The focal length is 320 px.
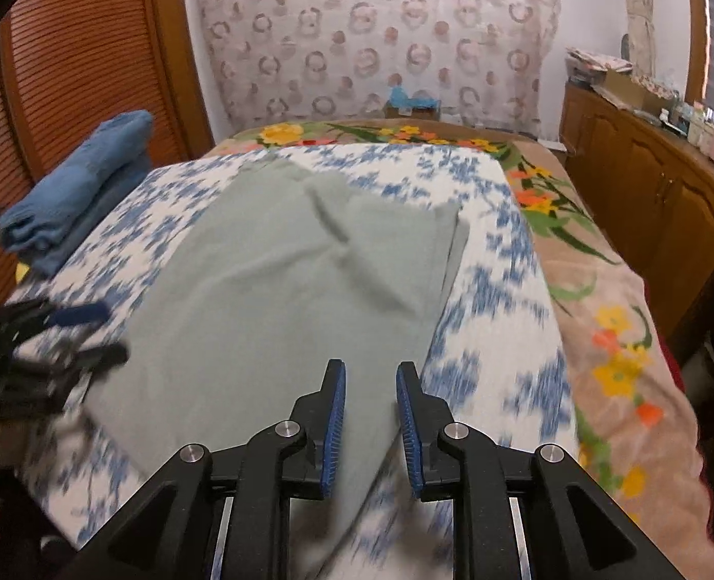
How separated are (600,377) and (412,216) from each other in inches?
16.43

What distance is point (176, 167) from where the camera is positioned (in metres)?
0.42

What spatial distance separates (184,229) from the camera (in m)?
0.28

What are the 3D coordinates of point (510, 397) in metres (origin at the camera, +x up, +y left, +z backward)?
(-0.056, -0.079, -0.143)

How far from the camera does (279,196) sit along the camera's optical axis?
0.29 metres

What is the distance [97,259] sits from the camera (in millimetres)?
275

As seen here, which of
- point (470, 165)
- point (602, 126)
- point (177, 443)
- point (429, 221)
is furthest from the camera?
point (602, 126)

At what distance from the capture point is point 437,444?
0.08 meters

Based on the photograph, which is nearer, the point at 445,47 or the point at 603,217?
the point at 603,217

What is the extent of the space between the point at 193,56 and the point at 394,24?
4.590 ft

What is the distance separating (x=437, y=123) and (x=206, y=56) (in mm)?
1734

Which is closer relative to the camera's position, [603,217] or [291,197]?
[291,197]

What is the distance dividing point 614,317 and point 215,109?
8.289 feet

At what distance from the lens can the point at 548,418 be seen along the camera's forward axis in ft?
0.43

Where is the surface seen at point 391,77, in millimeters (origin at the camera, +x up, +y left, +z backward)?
(1321, -202, -1643)

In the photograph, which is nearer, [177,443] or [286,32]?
[177,443]

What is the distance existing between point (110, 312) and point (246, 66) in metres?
2.19

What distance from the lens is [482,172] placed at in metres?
0.30

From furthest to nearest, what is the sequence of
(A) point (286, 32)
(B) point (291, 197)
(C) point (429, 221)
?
(A) point (286, 32) → (B) point (291, 197) → (C) point (429, 221)

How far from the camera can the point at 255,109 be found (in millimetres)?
1908

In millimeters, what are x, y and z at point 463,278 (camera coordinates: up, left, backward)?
(7, -71, -202)

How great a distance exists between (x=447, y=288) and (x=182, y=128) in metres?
1.48

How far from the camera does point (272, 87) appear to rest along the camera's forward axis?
1.77 m
